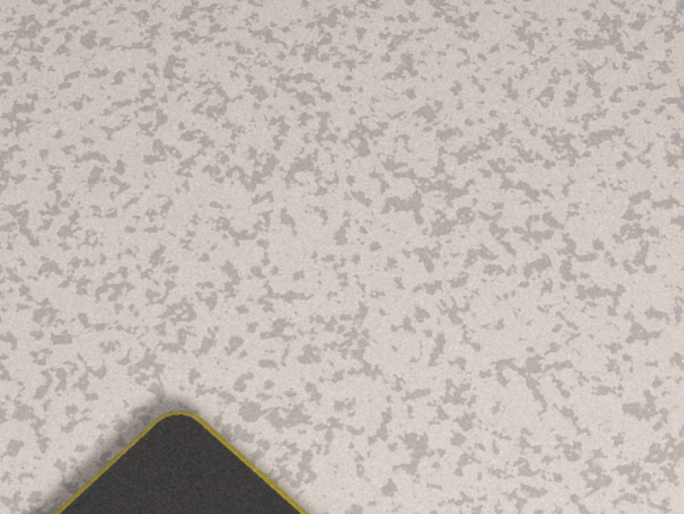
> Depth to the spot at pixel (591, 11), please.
about 56.2 centimeters
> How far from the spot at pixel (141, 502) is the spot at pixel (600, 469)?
about 13.3 centimeters
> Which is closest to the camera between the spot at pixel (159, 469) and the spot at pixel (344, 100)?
the spot at pixel (159, 469)
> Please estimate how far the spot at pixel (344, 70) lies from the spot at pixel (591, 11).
about 8.9 centimeters
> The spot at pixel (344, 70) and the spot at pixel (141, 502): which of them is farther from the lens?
the spot at pixel (344, 70)
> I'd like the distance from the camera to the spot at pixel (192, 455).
about 47.0 centimeters
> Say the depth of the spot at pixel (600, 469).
about 47.9 centimeters
